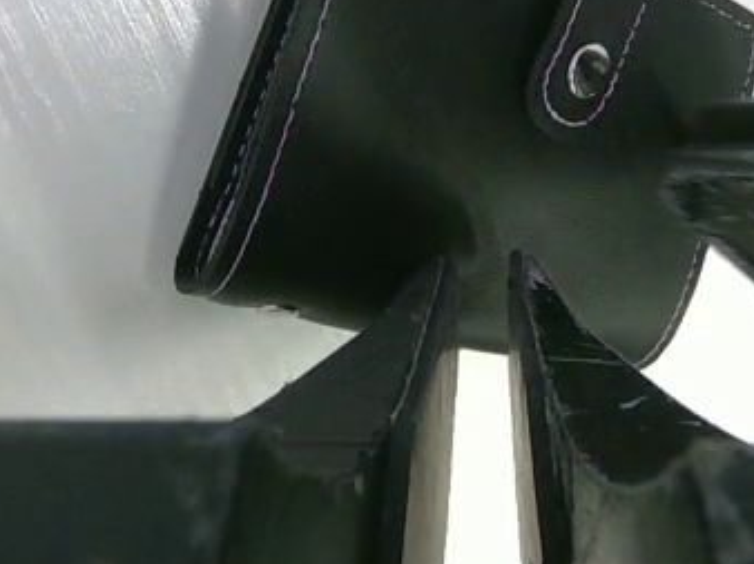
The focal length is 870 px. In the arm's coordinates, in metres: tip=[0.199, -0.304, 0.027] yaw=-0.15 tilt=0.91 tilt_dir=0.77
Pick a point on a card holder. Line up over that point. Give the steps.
Card holder: pixel (440, 54)
Spot straight below the gripper: (474, 276)
Error right in the picture: about -0.009 m
Error up in the picture: about 0.038 m
Picture right, in the arm's axes = (cos(yaw), sin(yaw)) = (cos(-0.15), sin(-0.15)) = (0.989, -0.149)
Picture up, in the arm's axes = (-sin(yaw), cos(yaw)) = (0.149, 0.989)
Move = error right * picture right + error up * picture up = -0.009 * (0.989, -0.149) + 0.038 * (0.149, 0.989) = (-0.003, 0.039) m
Target = tip + move = (0.199, -0.304) + (-0.003, 0.039) = (0.196, -0.265) m
Length of the move = sqrt((-0.003)^2 + 0.039^2) = 0.039 m
Lined up before moving (within 0.02 m)? 0.039 >= 0.02, so no
